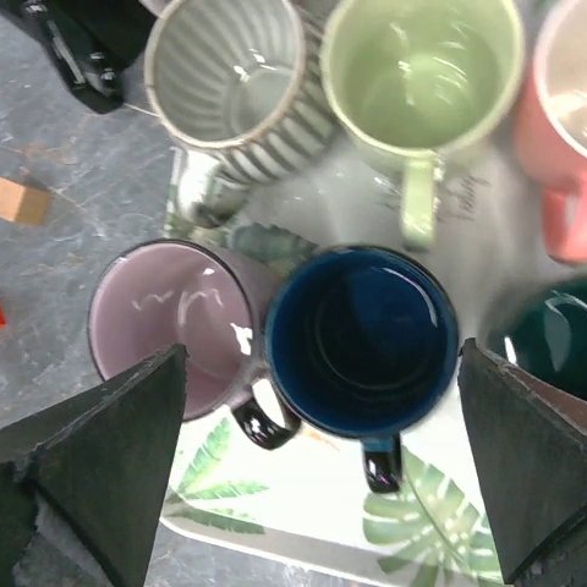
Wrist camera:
<question>Sorting the handle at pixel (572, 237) and the cream mug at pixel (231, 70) by pixel row counted from the top, largest first, which ends up first in the list: the cream mug or the handle?</question>
<answer>the handle</answer>
<question>Is it accurate to tell a viewer of this photo that the handle sits on the right side of the cream mug?</question>
<answer>yes</answer>
<question>Tapping the cream mug on its left side as the camera sees it: will that move the cream mug away from the handle?</question>
<answer>no</answer>
<question>Is it correct to say that the handle sits nearer to the camera than the cream mug?</question>
<answer>yes</answer>
<question>To crop the cream mug out of the photo while keeping the handle, which edge should you trim from: bottom or top?</question>
<answer>top</answer>
